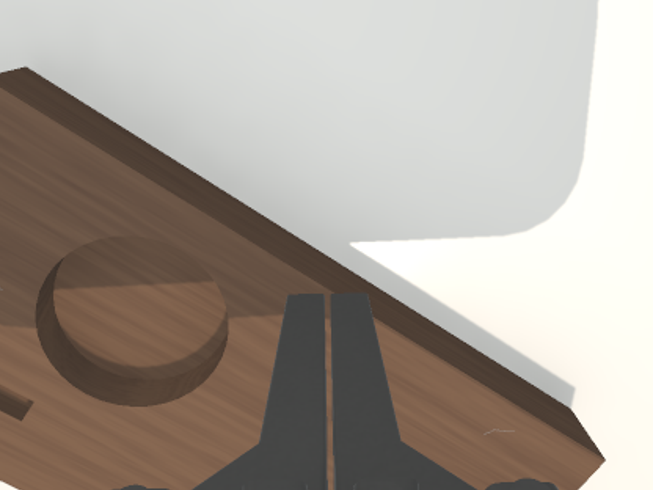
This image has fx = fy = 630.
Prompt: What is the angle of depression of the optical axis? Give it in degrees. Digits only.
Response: 68

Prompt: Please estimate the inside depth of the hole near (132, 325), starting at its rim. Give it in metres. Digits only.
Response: 0.010

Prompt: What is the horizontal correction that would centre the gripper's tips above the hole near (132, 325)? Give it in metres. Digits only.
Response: 0.039

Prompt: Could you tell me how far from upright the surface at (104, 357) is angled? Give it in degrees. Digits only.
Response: 89

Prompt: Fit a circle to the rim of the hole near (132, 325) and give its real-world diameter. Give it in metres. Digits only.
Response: 0.038

